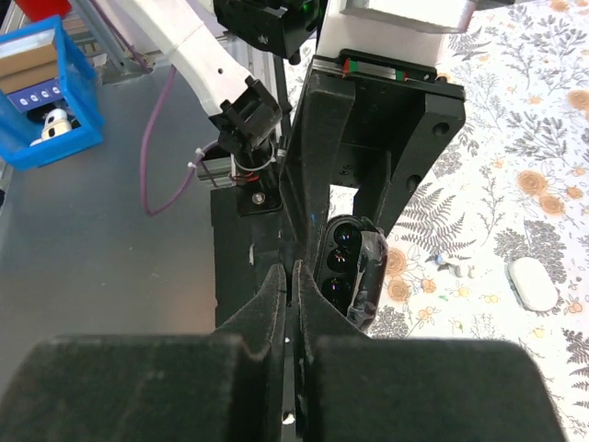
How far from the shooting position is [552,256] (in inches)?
18.45

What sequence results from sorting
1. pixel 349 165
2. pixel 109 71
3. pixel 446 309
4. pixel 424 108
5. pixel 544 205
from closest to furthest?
pixel 424 108
pixel 349 165
pixel 446 309
pixel 544 205
pixel 109 71

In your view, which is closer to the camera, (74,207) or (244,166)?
(244,166)

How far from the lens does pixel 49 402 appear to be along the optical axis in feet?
0.099

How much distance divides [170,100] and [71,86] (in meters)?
0.161

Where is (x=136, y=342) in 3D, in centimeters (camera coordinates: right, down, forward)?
(-1.5, 1.1, 3.4)

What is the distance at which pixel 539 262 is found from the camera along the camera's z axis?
46.6 cm

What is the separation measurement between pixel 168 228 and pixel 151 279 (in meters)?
0.082

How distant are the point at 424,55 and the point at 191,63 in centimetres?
32.1

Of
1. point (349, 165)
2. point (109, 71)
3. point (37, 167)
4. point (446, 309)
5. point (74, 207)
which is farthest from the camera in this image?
point (109, 71)

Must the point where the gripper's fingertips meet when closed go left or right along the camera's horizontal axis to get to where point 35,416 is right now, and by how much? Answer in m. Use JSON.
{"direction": "left", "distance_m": 0.020}

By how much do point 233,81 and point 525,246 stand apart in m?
0.436

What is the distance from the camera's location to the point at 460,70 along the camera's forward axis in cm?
61.9

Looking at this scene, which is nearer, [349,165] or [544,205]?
[349,165]

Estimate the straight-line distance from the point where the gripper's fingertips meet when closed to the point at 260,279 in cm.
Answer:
36.3

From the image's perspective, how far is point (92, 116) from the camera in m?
0.635

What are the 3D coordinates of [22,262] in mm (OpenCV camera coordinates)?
(-434, 60, 569)

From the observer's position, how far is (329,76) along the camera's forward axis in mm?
166

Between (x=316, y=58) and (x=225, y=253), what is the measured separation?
15.50 inches

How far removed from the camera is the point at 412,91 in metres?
0.170

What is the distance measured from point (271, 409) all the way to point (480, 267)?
48.2 cm

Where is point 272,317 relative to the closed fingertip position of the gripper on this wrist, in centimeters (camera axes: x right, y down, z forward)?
(-0.4, 0.4, -6.0)

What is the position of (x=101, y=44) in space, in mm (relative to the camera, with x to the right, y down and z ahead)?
(-361, -337, 667)

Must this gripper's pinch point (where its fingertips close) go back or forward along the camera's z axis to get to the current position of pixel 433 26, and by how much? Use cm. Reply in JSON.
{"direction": "back", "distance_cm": 2.1}

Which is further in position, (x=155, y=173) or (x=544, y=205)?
(x=155, y=173)

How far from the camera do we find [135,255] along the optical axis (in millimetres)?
548

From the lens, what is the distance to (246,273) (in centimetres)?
51.3
